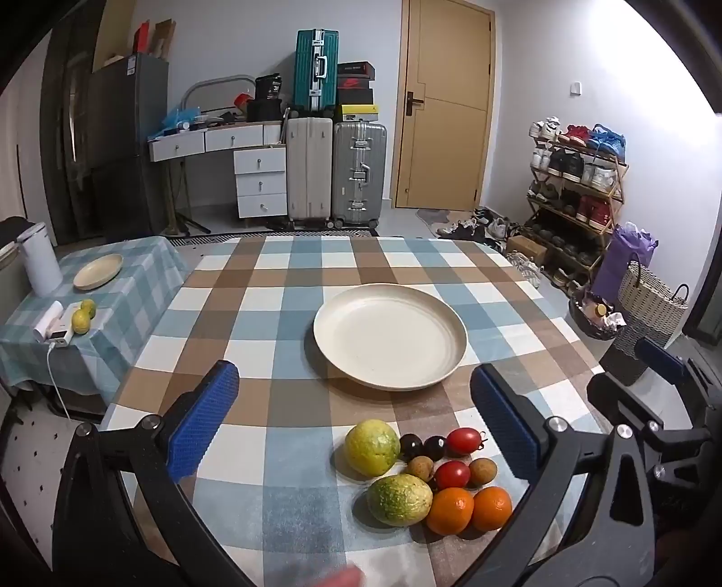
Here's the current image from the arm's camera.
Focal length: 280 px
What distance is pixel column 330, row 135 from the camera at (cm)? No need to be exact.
approx. 185 centimeters
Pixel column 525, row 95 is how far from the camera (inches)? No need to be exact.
approx. 82 inches
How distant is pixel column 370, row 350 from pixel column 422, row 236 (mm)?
approx. 2097 millimeters
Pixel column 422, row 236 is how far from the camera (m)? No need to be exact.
approx. 2.34 meters
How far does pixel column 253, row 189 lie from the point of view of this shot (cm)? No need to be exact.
approx. 198 centimeters
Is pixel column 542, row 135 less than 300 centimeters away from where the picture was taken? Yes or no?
yes
